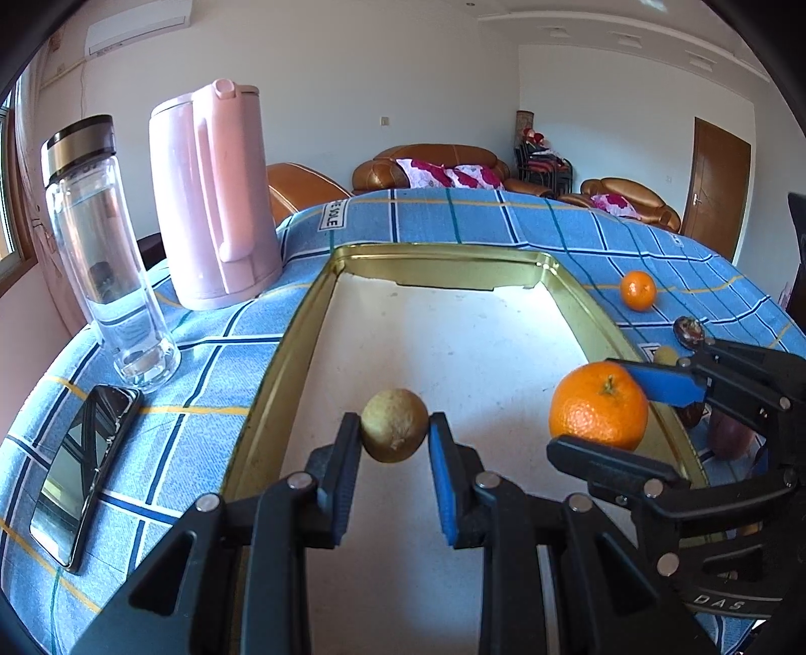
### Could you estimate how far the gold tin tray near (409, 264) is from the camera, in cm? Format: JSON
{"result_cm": 26.6}

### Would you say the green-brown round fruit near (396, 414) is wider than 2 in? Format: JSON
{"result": false}

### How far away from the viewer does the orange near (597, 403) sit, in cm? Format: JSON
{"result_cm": 9.7}

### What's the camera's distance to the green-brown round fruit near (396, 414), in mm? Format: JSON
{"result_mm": 107}

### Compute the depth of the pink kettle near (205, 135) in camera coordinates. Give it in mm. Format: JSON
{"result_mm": 169}

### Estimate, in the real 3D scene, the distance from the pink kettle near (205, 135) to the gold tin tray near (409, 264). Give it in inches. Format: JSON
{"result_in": 8.4}

